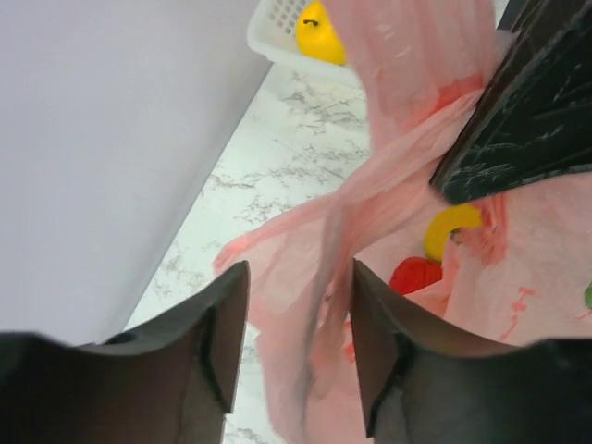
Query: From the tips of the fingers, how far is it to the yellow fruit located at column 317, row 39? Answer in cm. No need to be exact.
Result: Around 37 cm, I'd say.
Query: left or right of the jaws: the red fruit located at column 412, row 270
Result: right
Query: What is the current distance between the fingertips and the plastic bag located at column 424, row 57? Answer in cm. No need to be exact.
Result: About 9 cm.
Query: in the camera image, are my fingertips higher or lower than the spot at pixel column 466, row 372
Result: The fingertips are higher in the camera image.
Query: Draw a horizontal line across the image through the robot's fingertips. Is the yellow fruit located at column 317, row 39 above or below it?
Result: In the image, the yellow fruit located at column 317, row 39 is above the robot's fingertips.
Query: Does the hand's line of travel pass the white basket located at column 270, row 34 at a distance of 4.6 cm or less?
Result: No.
